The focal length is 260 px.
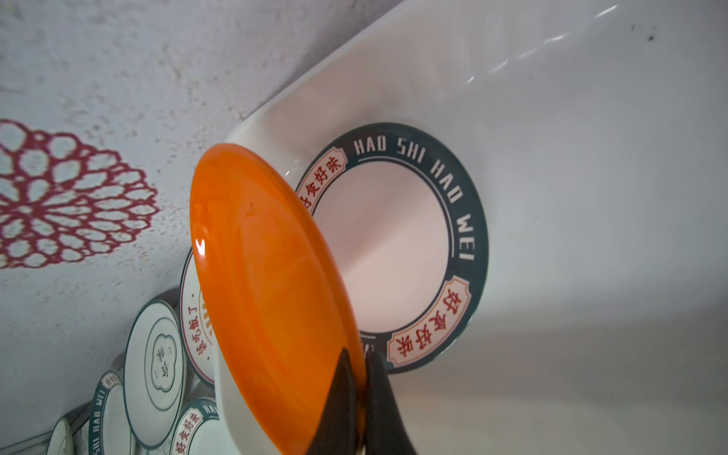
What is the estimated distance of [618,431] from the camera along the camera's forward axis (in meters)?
0.135

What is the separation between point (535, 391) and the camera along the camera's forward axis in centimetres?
15.4

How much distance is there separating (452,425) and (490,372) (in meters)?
0.047

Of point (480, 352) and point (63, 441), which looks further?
point (63, 441)

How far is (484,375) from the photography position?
16.8cm

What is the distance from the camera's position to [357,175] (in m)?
0.227

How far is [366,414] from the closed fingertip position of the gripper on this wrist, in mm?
25

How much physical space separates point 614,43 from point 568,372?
18.1cm

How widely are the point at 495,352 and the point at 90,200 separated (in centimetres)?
35.0

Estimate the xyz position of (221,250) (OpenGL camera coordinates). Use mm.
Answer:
(-88, -17, -160)

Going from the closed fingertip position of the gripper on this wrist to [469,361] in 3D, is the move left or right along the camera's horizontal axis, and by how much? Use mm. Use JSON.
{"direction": "right", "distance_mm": 74}

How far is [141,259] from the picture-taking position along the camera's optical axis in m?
0.316

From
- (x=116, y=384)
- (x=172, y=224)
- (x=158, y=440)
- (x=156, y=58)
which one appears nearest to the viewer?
(x=156, y=58)

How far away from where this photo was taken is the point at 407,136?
0.194 m

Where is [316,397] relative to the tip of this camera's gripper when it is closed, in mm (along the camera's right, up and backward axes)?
(-22, -34, -36)

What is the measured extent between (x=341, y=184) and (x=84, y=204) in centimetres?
23.2

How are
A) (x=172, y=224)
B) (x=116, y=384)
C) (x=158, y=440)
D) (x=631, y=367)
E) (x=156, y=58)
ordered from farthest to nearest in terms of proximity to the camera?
(x=116, y=384) > (x=158, y=440) > (x=172, y=224) > (x=156, y=58) > (x=631, y=367)

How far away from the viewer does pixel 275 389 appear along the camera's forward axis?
0.498ft

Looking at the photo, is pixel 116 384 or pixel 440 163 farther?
pixel 116 384

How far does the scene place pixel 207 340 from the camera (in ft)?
1.060

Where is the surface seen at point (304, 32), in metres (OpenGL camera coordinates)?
(-0.047, 0.143, -0.206)

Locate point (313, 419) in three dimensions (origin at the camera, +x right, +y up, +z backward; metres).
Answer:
(-0.025, -0.095, -0.131)

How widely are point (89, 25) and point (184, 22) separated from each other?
49mm

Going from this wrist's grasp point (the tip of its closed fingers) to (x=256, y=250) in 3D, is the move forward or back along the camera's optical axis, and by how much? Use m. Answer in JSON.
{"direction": "forward", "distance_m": 0.046}

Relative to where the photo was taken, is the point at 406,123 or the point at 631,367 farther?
the point at 406,123

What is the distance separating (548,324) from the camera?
0.153 metres

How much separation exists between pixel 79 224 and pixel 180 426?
253mm
